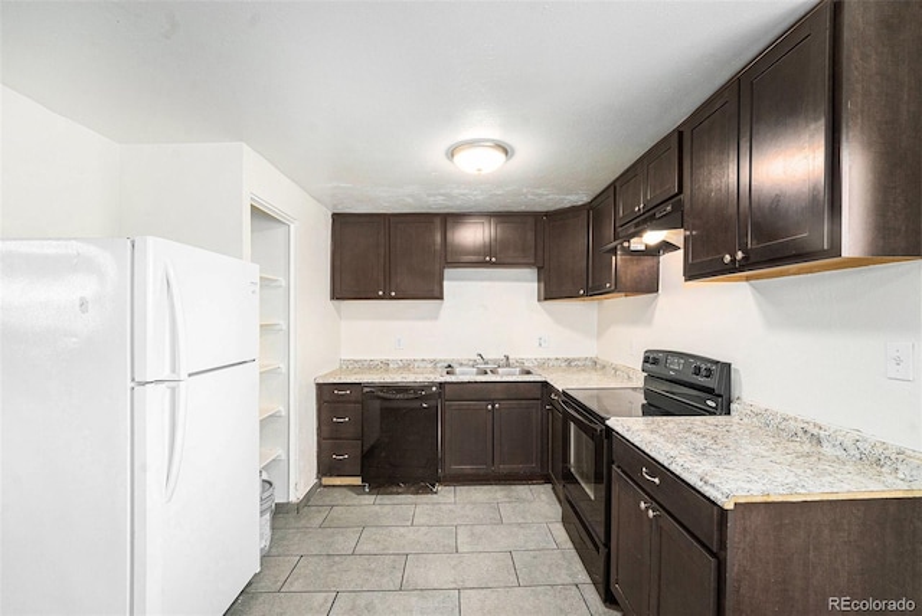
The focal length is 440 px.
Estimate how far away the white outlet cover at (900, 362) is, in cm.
138.4
